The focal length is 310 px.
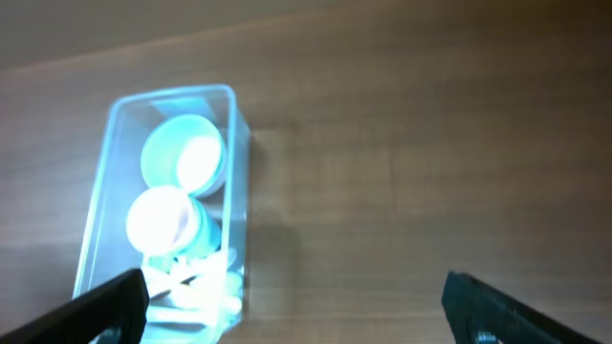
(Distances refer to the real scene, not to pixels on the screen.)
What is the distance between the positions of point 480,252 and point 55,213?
2.120 ft

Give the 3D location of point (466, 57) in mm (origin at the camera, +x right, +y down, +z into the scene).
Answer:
(247, -171, 466)

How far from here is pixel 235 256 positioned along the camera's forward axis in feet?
1.260

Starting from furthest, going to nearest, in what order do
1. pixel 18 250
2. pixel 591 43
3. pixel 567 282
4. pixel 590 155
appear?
pixel 18 250, pixel 591 43, pixel 590 155, pixel 567 282

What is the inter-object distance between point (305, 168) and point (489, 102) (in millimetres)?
278

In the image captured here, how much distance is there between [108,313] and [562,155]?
19.97 inches

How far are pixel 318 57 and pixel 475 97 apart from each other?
0.247 metres

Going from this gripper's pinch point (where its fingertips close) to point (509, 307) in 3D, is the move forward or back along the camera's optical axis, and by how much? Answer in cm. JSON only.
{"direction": "back", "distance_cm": 2.6}

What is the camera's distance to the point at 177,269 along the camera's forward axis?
0.424m

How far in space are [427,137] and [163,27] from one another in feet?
1.730

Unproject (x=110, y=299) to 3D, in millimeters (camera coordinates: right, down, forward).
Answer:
(-47, 32, 75)

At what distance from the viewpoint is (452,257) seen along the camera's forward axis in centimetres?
38.6

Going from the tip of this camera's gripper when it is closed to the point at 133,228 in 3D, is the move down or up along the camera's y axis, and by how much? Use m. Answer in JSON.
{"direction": "down", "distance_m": 0.029}

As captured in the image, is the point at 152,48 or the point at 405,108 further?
the point at 152,48

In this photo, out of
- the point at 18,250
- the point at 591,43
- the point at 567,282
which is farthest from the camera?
the point at 18,250

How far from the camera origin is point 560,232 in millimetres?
373

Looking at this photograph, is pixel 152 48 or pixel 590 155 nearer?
pixel 590 155

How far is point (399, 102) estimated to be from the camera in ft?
1.520

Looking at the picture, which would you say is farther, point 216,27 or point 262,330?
point 216,27

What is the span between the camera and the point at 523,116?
42.4 centimetres

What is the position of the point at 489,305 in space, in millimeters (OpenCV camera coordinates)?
(45, 32, 74)

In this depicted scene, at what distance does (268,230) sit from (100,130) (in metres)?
0.366

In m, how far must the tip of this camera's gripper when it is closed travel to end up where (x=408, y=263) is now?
0.338

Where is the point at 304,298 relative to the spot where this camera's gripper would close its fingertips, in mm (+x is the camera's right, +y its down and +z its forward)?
(2, 131, 307)

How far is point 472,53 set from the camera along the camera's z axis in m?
0.467

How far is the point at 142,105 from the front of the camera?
1.463 ft

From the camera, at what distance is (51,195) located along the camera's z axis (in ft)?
1.723
